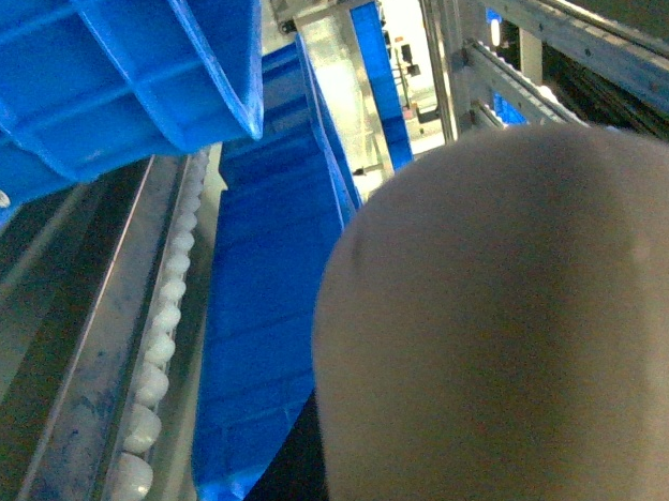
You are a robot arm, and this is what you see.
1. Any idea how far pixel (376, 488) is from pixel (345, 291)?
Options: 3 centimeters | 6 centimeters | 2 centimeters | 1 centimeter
3 centimeters
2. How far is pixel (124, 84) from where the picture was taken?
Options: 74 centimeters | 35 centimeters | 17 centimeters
17 centimeters
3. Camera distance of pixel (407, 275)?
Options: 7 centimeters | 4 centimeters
7 centimeters
